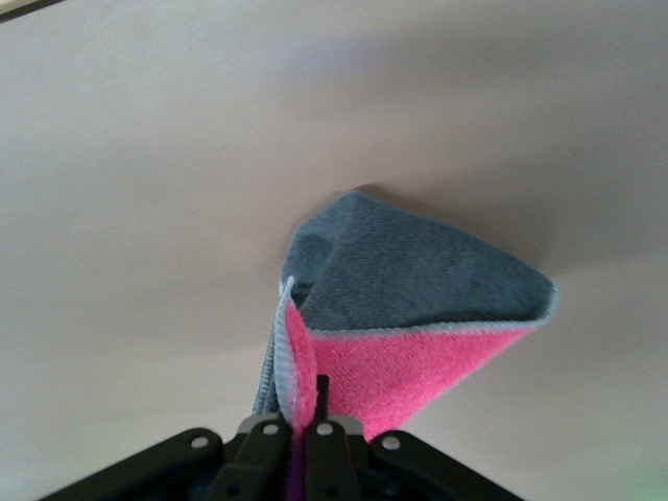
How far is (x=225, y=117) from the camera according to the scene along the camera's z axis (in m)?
0.206

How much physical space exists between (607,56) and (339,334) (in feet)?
0.597

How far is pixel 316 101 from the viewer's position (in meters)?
0.200

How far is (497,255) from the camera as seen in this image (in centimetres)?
22.8

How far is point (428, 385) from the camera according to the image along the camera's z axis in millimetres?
206

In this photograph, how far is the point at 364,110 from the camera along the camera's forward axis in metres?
0.201

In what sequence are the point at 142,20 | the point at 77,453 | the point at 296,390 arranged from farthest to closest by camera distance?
the point at 77,453, the point at 142,20, the point at 296,390

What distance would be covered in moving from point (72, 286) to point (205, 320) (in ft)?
0.295

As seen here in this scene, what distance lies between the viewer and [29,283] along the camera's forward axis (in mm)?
267

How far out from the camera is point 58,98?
0.205 metres

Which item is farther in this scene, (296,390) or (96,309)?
(96,309)

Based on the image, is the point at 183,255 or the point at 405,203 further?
the point at 183,255

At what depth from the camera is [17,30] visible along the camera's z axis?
191 mm

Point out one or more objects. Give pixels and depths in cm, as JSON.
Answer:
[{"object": "cloth", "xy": [418, 303], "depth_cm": 21.9}]

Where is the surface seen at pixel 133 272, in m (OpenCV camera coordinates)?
(-0.131, 0.013, 0.259)

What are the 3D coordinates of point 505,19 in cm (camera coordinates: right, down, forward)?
(7.5, -10.4, 17.8)

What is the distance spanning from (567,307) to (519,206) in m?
0.083

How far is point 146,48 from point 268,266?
5.17 inches
